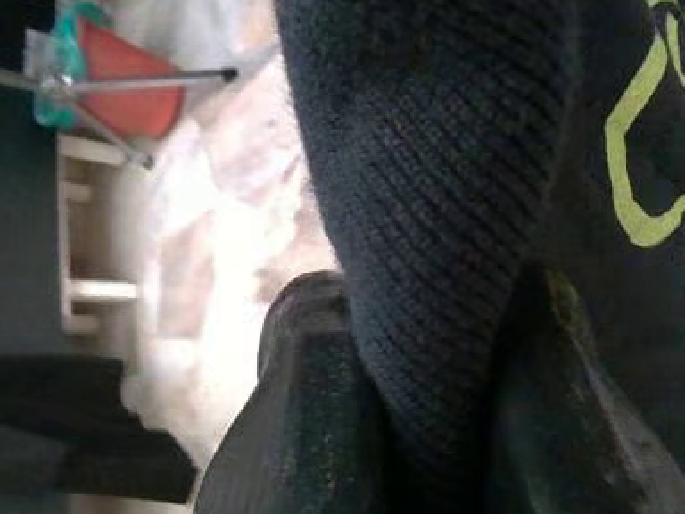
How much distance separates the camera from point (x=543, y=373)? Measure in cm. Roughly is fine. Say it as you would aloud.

Six centimetres

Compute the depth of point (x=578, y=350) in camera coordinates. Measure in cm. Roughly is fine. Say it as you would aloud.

Six centimetres

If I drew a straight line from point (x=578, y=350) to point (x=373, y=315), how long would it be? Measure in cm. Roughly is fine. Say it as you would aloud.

Two centimetres

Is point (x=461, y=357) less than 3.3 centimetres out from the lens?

No

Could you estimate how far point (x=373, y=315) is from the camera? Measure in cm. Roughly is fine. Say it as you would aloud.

Six centimetres

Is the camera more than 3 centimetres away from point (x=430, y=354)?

Yes

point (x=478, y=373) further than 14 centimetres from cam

No

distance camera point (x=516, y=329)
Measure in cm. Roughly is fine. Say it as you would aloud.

Seven centimetres

